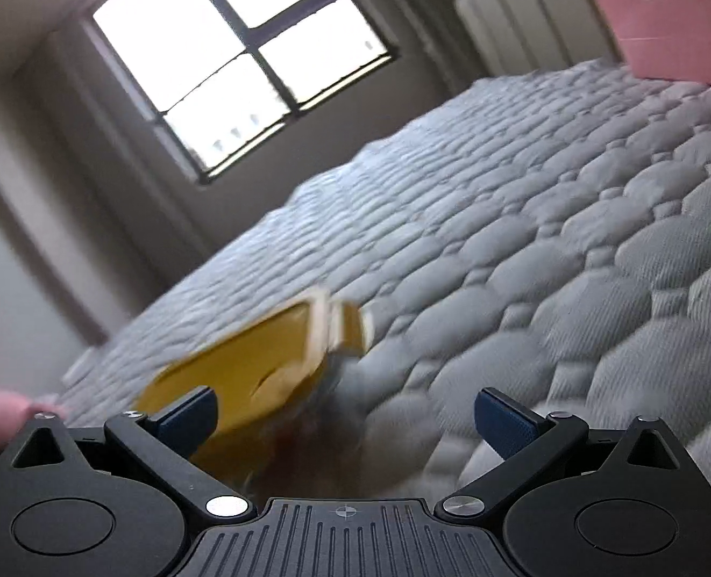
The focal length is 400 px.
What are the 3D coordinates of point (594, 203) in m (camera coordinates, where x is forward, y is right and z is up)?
(0.289, 0.200, 0.071)

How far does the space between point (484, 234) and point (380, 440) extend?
219 millimetres

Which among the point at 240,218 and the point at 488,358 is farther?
the point at 240,218

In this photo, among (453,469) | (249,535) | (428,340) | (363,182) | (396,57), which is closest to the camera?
(249,535)

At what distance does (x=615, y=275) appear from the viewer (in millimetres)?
213

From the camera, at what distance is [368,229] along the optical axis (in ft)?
1.920

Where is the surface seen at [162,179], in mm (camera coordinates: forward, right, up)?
(2079, -1113, 634)

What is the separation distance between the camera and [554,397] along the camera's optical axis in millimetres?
178

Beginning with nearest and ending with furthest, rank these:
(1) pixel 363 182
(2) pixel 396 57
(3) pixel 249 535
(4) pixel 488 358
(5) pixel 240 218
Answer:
(3) pixel 249 535 → (4) pixel 488 358 → (1) pixel 363 182 → (2) pixel 396 57 → (5) pixel 240 218

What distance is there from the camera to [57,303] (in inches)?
57.31

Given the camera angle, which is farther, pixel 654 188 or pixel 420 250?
pixel 420 250

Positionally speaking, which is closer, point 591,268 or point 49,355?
point 591,268

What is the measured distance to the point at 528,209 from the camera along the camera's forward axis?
1.143ft

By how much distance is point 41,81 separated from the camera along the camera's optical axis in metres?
1.681

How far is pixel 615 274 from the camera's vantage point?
0.700 feet

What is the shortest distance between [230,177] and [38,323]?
1292 mm

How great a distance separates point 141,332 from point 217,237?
1243 mm

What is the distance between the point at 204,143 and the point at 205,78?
0.398 meters

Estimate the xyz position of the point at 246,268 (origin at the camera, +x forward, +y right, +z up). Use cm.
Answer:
(87.6, -24.4, 4.5)

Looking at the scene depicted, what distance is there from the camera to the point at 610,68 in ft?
1.799

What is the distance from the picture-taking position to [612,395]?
0.507ft

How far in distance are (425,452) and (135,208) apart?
2319mm

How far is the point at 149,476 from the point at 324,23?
94.22 inches
